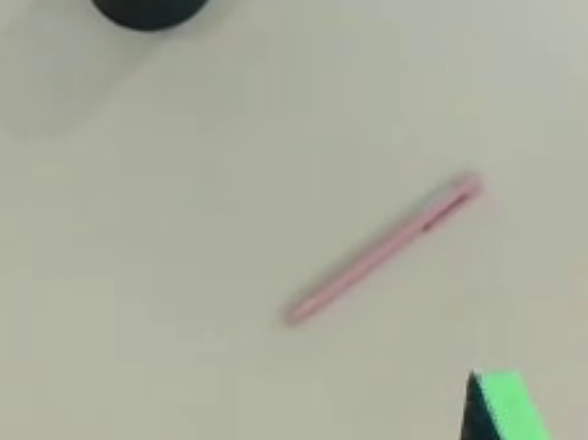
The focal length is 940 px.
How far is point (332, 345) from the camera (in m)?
0.51
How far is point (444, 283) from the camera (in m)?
0.52
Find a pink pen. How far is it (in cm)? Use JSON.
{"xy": [464, 185], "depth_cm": 53.5}
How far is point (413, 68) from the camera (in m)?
0.56
